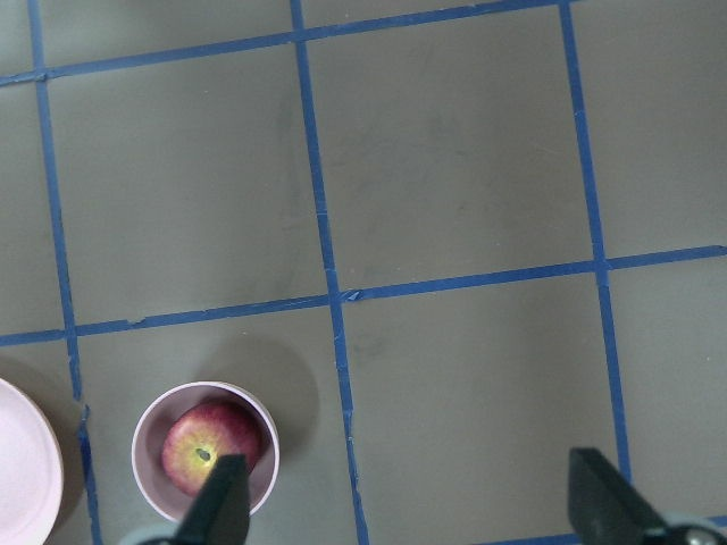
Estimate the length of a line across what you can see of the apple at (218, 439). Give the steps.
Real size ~ 7.7 cm
Opposite edges: (163, 464), (256, 423)
Size in the image = sqrt((256 - 163)**2 + (464 - 423)**2) = 102 px
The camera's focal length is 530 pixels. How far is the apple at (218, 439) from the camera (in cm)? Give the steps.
Distance = focal length * real size / size in the image = 530 * 7.7 / 102 = 40.0 cm
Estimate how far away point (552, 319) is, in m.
0.464
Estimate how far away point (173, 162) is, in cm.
47.5
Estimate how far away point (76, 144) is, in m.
0.479
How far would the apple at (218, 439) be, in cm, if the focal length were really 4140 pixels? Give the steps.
Distance = focal length * real size / size in the image = 4140 * 7.7 / 102 = 312.5 cm
